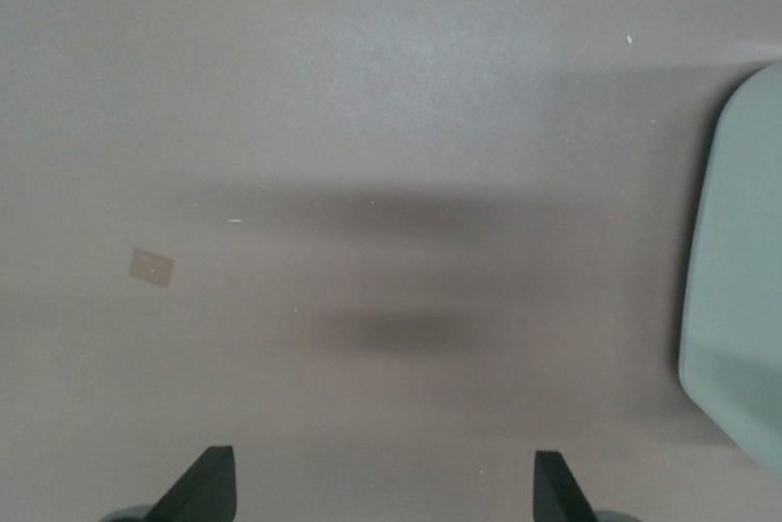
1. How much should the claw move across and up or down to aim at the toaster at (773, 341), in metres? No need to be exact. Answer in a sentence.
I'd say 0.20 m right and 0.01 m up.
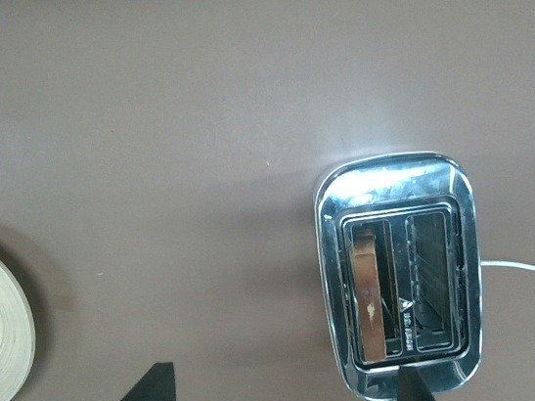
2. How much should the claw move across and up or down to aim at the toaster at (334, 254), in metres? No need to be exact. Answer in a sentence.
I'd say 0.03 m right and 0.02 m up.
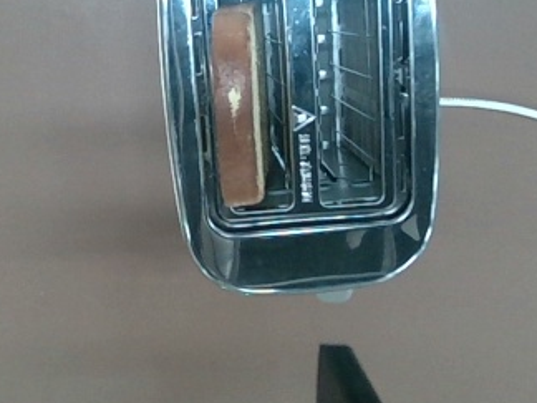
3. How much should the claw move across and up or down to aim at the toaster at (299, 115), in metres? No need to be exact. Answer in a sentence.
I'd say 0.08 m right and 0.04 m up.
